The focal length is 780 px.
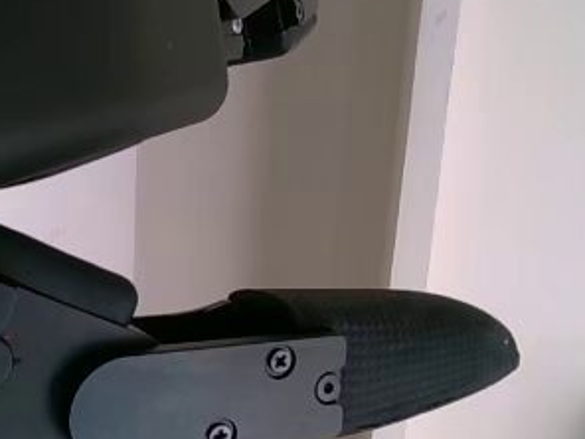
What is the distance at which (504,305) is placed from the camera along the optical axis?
626 mm

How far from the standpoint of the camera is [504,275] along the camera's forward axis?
2.034 ft

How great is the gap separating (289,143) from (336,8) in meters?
0.096

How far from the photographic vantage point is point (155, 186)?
57.2 centimetres

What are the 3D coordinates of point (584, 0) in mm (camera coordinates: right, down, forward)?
(194, -146, 577)

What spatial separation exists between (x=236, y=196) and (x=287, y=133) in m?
0.059

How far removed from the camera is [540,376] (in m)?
0.647

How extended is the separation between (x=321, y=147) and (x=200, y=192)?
0.093 meters

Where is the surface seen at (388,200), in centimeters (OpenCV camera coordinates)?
(6.6, -1.2, 57.6)

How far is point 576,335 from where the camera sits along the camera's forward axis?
64.0 centimetres

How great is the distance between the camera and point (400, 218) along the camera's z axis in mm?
548

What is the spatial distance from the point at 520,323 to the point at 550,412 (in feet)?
0.277

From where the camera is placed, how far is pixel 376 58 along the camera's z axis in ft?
1.849

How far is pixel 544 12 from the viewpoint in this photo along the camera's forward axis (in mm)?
575

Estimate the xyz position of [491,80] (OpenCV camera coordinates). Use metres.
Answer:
(0.136, -0.096, 0.581)

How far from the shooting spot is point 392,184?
1.859 ft
